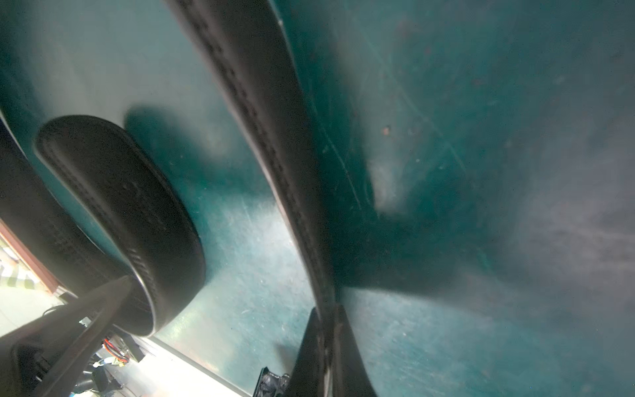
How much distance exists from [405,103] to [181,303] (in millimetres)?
166

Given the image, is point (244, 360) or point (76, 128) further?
point (244, 360)

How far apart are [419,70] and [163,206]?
0.461 feet

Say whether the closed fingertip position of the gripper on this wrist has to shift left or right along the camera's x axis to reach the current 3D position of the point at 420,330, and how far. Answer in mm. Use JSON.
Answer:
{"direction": "right", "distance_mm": 45}

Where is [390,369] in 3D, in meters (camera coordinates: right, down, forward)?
(0.038, 0.089, 0.121)

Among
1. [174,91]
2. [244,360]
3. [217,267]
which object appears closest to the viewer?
[174,91]

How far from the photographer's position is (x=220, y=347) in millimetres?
214

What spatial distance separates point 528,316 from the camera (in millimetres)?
78

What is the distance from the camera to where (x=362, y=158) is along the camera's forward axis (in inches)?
3.14

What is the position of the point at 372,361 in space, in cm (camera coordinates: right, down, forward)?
(2.9, 8.7, 12.5)

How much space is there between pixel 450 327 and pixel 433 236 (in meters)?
0.042

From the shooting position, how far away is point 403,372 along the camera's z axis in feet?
0.387

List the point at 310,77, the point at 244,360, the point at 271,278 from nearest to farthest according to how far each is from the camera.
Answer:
the point at 310,77
the point at 271,278
the point at 244,360

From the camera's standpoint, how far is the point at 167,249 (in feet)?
0.420

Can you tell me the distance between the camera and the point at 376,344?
0.118m

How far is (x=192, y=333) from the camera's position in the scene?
0.231 m

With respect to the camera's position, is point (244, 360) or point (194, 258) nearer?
point (194, 258)

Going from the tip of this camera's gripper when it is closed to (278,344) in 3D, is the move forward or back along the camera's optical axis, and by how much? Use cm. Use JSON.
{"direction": "forward", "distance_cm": 6.7}

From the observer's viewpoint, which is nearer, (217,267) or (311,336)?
(311,336)

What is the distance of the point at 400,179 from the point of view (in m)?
0.077

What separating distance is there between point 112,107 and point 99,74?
1.5 centimetres

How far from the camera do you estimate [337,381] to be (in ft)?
0.212

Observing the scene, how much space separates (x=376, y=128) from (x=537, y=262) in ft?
0.209

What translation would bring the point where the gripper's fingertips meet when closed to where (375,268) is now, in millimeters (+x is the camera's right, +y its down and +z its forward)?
(24, -21, 2)

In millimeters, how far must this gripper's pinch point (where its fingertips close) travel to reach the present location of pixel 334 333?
18

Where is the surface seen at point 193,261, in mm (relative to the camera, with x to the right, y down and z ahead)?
(-83, 41, 146)

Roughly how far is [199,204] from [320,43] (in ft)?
0.345
